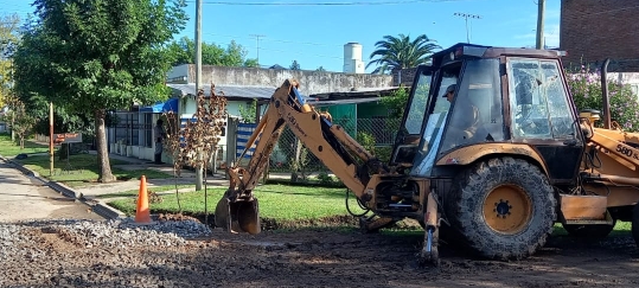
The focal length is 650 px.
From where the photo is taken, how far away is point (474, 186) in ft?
24.6

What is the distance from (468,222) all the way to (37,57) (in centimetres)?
1355

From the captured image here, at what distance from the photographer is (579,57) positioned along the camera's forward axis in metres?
33.2

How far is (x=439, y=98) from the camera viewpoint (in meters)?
8.56

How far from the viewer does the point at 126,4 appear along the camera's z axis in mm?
17174

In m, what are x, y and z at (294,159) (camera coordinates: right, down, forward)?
(-0.67, 0.42, 17.47)

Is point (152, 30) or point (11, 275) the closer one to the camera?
point (11, 275)

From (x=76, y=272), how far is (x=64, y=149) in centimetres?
2278

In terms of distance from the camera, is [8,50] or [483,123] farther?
[8,50]

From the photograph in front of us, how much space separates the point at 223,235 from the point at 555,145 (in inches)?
187

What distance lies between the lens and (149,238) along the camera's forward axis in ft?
28.7

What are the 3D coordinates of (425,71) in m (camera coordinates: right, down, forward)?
(1.46, -1.00, 9.05)

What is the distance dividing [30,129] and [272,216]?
1093 inches

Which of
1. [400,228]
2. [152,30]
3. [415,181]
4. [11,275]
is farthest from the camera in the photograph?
[152,30]

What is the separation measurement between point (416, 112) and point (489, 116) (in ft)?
4.71

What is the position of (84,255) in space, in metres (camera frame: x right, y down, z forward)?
(-2.87, 1.36, 7.86)

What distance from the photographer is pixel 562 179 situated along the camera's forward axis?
817cm

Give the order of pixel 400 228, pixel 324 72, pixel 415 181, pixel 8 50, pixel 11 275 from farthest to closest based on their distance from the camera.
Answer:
pixel 324 72, pixel 8 50, pixel 400 228, pixel 415 181, pixel 11 275

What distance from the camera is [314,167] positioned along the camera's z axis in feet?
62.2

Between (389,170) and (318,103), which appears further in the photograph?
(318,103)

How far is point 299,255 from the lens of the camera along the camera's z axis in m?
8.13

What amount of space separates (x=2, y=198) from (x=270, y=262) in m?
10.8

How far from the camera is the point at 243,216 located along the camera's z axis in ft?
32.7
